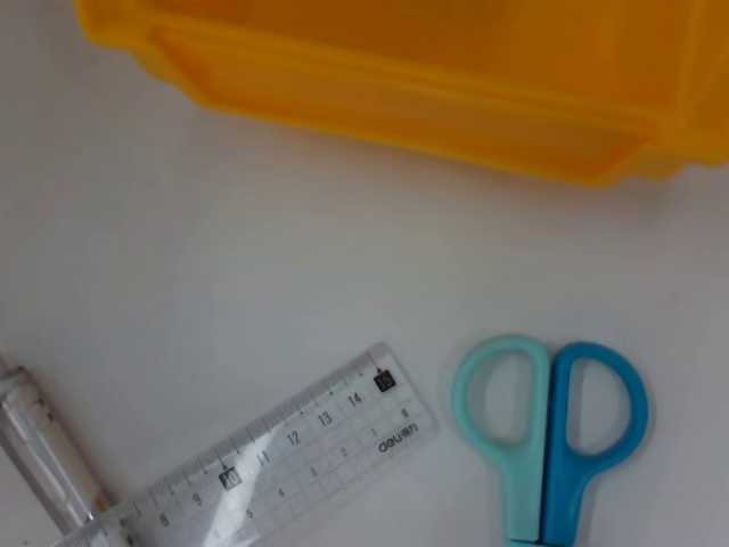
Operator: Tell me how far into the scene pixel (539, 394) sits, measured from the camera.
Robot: 192 mm
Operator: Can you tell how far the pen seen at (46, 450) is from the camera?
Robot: 195 mm
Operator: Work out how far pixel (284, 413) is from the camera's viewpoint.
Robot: 199 mm
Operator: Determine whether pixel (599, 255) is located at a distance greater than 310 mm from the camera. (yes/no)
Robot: no
